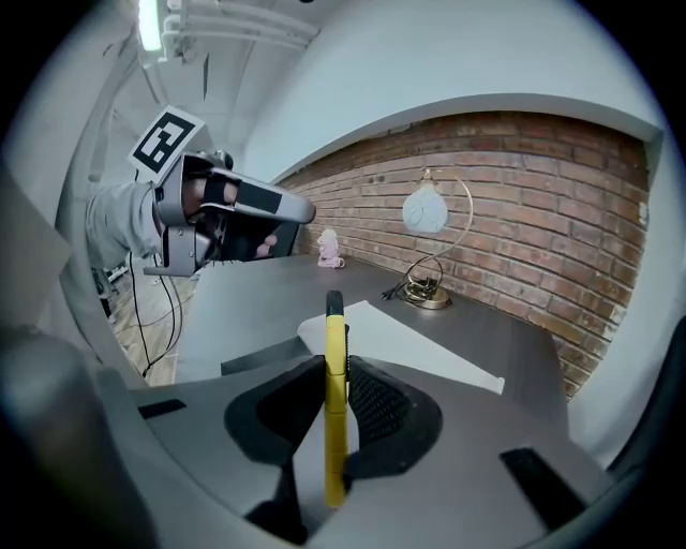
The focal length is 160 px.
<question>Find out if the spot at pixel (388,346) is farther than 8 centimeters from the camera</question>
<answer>Yes</answer>
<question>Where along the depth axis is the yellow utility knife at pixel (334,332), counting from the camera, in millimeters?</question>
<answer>113 millimeters</answer>
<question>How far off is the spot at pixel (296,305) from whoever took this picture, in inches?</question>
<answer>17.1 inches</answer>
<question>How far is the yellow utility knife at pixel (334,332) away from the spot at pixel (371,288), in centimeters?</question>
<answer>45.9 centimeters</answer>
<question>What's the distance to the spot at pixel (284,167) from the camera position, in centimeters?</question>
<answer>126.0 centimeters</answer>
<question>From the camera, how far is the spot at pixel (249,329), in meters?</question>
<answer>0.319 meters</answer>
